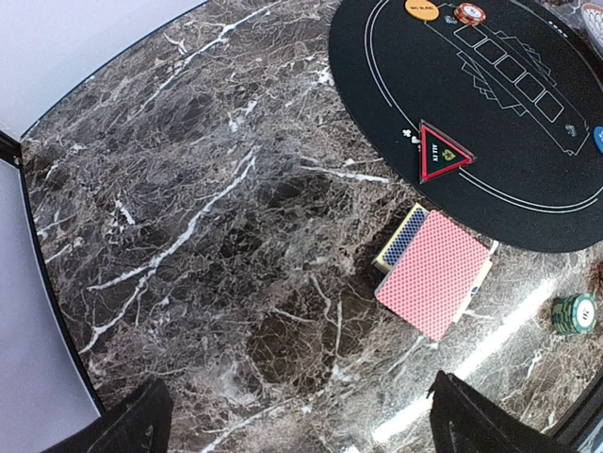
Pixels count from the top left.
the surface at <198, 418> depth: 10 in
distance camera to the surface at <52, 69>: 14 in
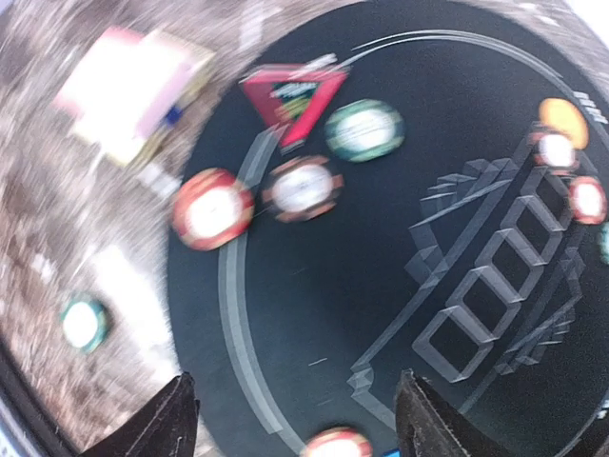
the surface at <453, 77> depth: 9 in
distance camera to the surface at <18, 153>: 8 in
